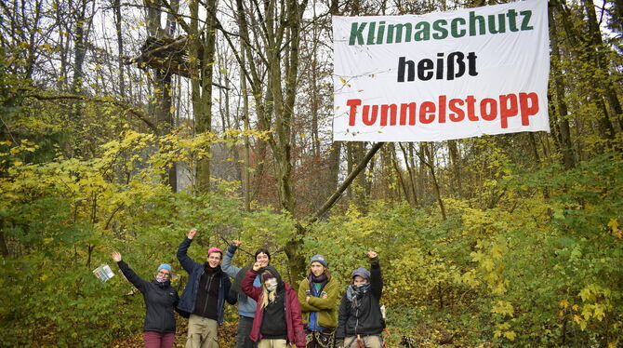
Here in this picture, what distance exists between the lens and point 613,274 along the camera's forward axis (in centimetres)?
490

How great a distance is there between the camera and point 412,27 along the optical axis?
265 inches

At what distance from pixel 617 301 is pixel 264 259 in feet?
14.4

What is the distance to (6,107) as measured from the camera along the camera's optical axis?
5.87 m

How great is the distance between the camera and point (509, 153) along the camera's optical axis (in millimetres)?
11234

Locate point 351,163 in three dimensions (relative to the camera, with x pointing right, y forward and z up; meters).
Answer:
(1.64, 16.36, 0.43)

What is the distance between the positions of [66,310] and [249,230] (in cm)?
271

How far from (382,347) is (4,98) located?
617 cm

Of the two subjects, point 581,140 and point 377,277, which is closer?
point 377,277

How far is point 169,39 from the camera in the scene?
972 cm

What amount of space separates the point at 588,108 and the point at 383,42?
19.3ft

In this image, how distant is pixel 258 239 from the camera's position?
6602 millimetres

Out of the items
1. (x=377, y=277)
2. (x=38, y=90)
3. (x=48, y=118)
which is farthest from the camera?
(x=48, y=118)

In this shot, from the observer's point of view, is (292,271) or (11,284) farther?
(292,271)

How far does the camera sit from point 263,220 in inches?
250

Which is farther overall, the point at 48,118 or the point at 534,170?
the point at 48,118

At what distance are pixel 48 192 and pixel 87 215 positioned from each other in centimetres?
70

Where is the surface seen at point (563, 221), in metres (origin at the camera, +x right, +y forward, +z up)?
(3.32, 5.33, -0.63)

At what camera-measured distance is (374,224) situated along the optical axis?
7.70m

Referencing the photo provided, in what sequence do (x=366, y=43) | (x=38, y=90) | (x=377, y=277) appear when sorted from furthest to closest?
(x=38, y=90) > (x=366, y=43) > (x=377, y=277)

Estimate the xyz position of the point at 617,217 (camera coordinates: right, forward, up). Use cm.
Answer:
(380, 502, -54)

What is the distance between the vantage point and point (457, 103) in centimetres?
617

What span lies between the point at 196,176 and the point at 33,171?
277cm
